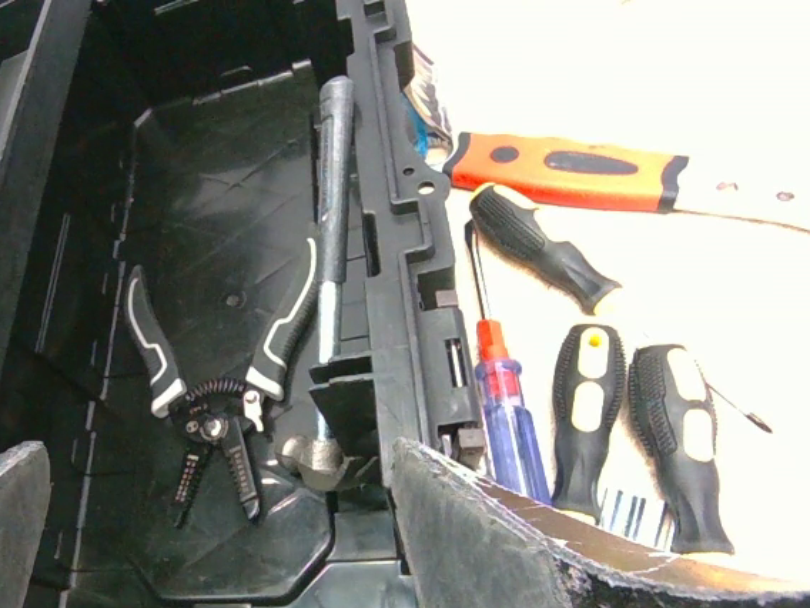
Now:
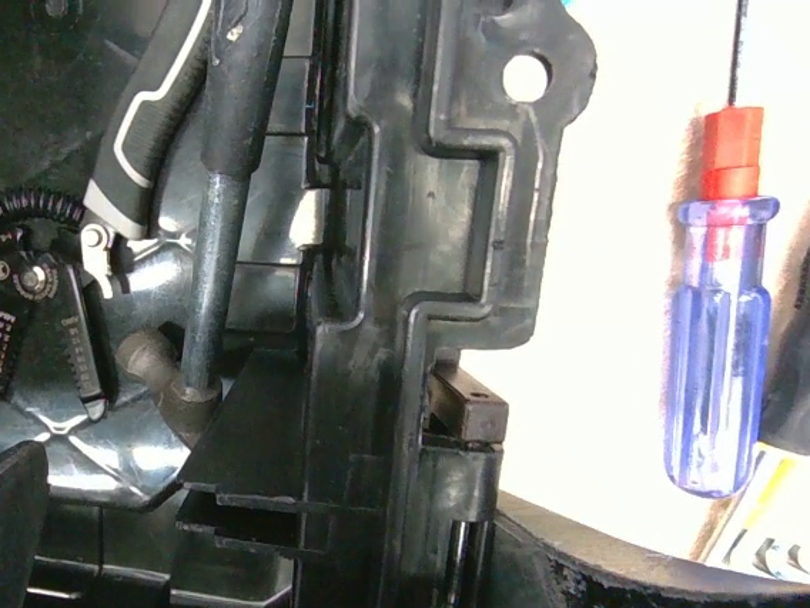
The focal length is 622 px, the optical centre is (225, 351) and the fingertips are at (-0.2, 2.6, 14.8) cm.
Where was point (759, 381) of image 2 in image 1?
[538, 462]
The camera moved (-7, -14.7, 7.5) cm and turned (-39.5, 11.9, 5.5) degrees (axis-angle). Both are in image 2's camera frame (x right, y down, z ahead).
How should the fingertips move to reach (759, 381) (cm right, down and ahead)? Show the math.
Match in image 1: (538, 462)
Lens distortion: small
Without the rotation = (538, 462) rotated by (39.5, -11.9, -5.5) degrees = (404, -19)
Parallax in y = -19 - 381 = -400 px
Pixels from centre = -19 - 351 = -370 px
Depth = (focal length * move down - pixels from centre * move ahead) / parallax = (622 * (-14.7) - (-370) * 7.5) / (-400) = (-9143.4 - (-2775)) / (-400) = -6368.4 / (-400) = 15.9 cm
Right of the camera: about 13.9 cm
Down from the camera: about 0.8 cm
Offset = (right, down, depth) - fingertips = (13.9, 0.8, 15.9) - (-0.2, 2.6, 14.8) = (14.1, -1.8, 1.1) cm
If I closed now, would that point be between the fingertips? no
